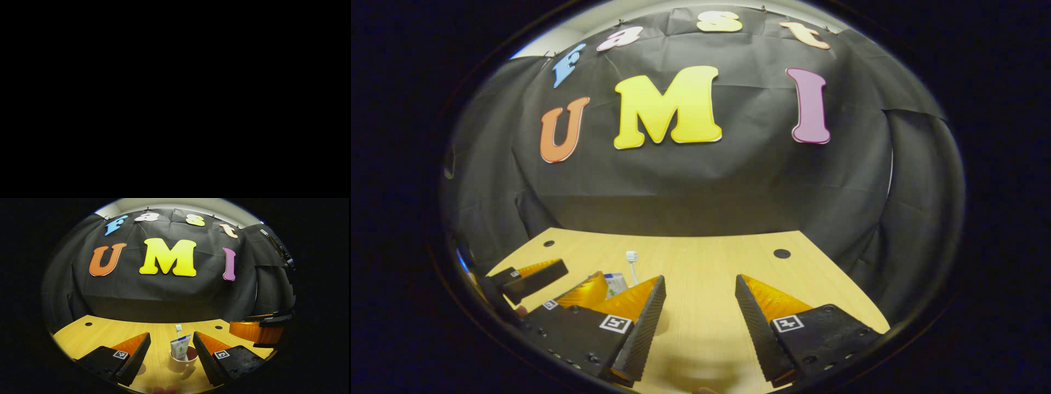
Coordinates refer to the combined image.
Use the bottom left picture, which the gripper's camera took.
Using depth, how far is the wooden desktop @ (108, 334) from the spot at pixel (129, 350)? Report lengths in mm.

Just about 364 mm.

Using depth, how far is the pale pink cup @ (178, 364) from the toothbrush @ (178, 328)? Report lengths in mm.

Just about 121 mm.

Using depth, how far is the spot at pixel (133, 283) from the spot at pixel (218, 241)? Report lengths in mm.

Just about 740 mm.

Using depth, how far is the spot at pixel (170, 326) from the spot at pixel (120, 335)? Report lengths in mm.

Just about 288 mm.

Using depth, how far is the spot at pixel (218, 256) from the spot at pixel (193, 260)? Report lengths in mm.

Just about 211 mm.

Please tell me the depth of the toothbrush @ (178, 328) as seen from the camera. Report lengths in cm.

Roughly 24.0 cm from the viewpoint.

